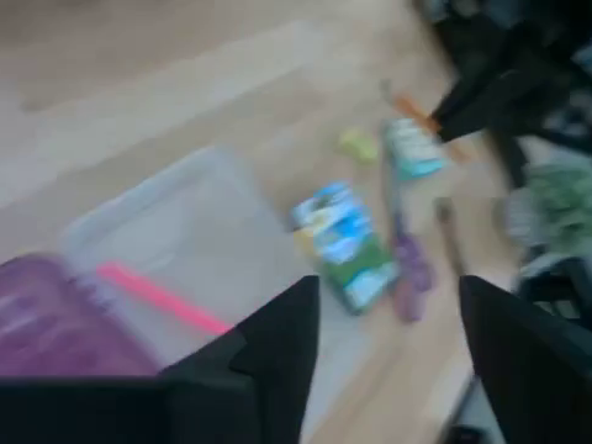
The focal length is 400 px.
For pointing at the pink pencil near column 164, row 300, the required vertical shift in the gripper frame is down.
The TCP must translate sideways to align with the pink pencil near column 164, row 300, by 0.150 meters left.
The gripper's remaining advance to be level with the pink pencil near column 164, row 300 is 0.157 meters.
